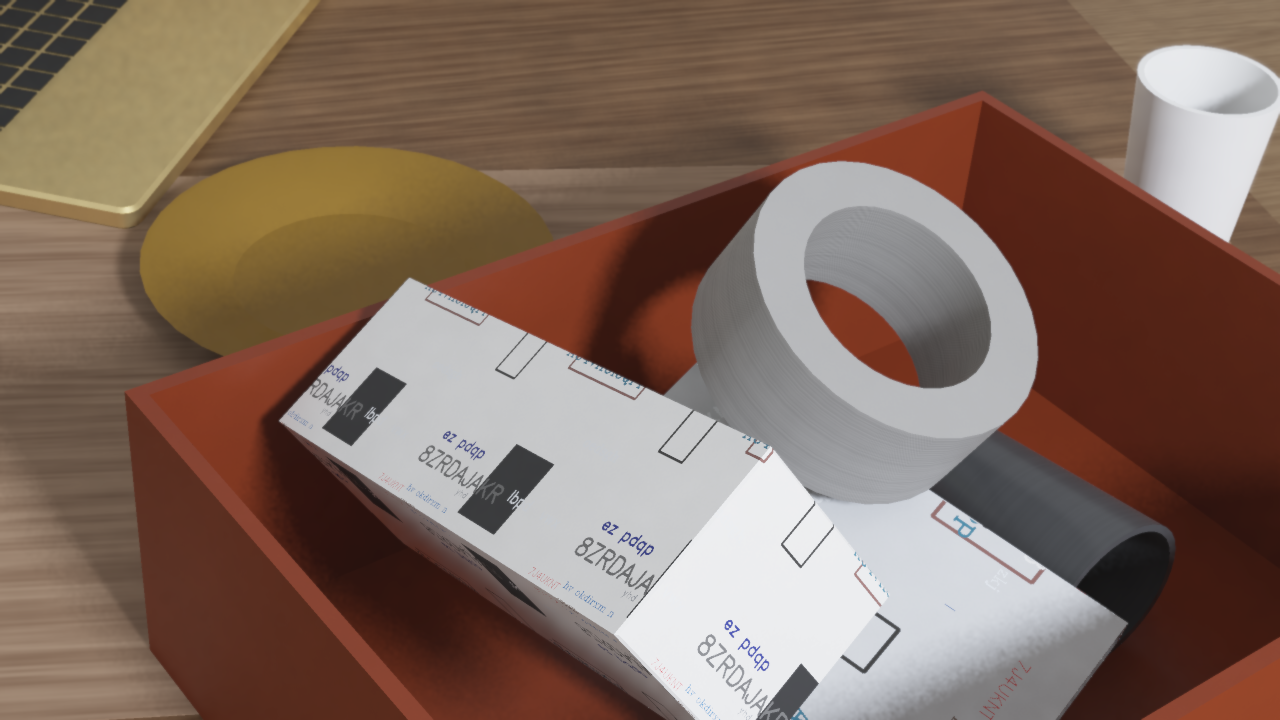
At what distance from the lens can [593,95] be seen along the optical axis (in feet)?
3.702

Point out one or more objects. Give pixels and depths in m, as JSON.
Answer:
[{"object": "cup", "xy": [1198, 143], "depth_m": 0.933}]

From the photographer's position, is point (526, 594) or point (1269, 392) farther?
point (1269, 392)

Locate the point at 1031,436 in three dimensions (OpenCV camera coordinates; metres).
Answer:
(0.168, 0.033, 0.911)

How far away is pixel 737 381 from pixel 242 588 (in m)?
0.182

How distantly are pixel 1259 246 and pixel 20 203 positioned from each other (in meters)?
0.602

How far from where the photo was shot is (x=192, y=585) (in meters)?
0.714

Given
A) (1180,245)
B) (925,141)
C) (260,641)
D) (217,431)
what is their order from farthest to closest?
(925,141)
(1180,245)
(217,431)
(260,641)

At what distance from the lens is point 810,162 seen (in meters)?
0.856

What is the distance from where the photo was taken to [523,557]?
60.9 centimetres

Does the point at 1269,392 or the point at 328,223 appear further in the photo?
the point at 328,223

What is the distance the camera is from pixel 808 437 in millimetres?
723

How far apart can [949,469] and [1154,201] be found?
0.170 metres

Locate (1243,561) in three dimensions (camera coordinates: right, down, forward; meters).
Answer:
(0.243, 0.081, 0.855)

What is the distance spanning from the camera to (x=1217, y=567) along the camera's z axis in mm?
851

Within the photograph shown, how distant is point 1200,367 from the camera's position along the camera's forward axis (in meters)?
0.852

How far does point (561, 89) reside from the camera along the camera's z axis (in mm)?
1131

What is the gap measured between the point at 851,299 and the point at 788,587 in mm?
339
